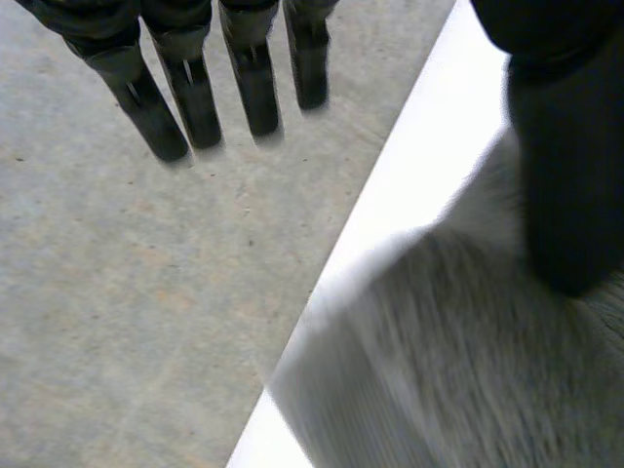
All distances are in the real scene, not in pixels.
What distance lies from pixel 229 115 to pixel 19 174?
9.72 inches

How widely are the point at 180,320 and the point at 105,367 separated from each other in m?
0.098

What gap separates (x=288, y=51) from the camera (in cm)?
50.2

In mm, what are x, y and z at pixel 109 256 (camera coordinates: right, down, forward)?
(-239, 23, 447)

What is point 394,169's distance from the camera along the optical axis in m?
0.461

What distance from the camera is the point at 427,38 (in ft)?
1.816

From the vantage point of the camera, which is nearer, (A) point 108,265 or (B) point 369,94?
(A) point 108,265

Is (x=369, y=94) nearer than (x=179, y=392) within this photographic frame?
No

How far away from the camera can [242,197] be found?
1.591 feet

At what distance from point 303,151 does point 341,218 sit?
0.336ft

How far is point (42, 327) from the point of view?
16.88 inches

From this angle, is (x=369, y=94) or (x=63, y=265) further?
(x=369, y=94)

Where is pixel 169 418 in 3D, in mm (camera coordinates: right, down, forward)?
(-174, 219, 459)

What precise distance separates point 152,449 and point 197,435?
53 mm

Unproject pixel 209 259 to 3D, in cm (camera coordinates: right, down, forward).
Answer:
(-12.8, 2.8, 47.3)

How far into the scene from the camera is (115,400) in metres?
0.445

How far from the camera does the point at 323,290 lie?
47.3 cm

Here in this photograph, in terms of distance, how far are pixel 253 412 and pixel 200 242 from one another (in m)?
0.224

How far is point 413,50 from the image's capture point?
54.8cm

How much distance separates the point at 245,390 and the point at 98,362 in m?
0.175

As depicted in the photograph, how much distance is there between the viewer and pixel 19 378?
42.3cm
